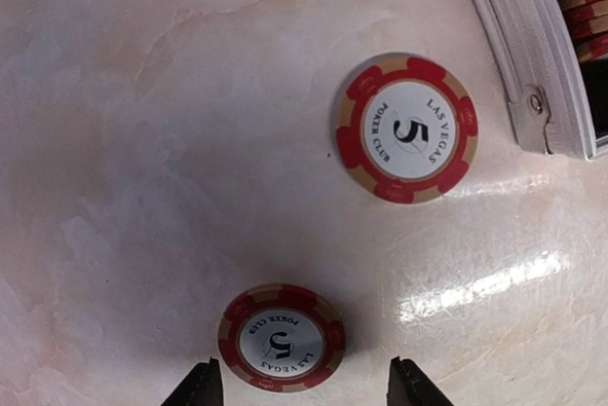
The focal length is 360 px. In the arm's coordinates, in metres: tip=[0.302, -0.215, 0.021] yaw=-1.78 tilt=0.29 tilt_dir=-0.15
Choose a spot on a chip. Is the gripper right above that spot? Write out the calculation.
Chip: pixel (281, 332)
Spot straight below the gripper: (304, 355)
Error right in the picture ≈ -0.007 m
Error up in the picture ≈ 0.009 m
Picture right, in the arm's axes = (cos(yaw), sin(yaw)) = (cos(-1.78), sin(-1.78)) = (-0.208, -0.978)
Picture up, in the arm's axes = (-sin(yaw), cos(yaw)) = (0.978, -0.208)
Move = error right · picture right + error up · picture up = -0.007 · (-0.208, -0.978) + 0.009 · (0.978, -0.208) = (0.010, 0.005) m
New position = tip + move = (0.302, -0.215) + (0.010, 0.005) = (0.312, -0.210) m
Distance to move = √(0.010² + 0.005²) = 0.011 m
Lined up (within 0.02 m)? 0.011 < 0.02, so yes
